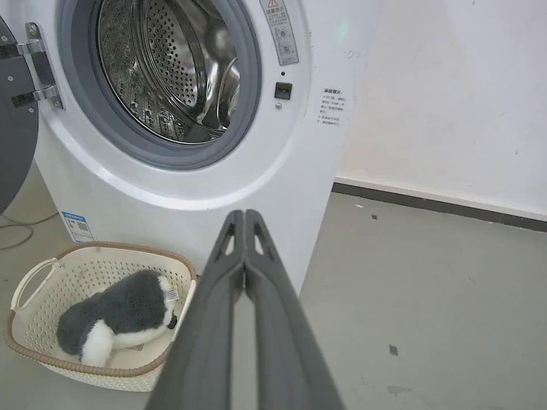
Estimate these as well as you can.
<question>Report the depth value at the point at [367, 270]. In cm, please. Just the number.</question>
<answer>79.0</answer>
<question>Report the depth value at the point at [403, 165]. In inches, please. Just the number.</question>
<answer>37.3</answer>
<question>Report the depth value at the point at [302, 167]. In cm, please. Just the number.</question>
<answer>43.8</answer>
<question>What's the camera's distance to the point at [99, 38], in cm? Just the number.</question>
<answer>44.6</answer>
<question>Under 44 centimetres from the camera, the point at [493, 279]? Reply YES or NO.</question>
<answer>NO.</answer>
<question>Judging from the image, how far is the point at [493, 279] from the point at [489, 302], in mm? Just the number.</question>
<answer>94</answer>
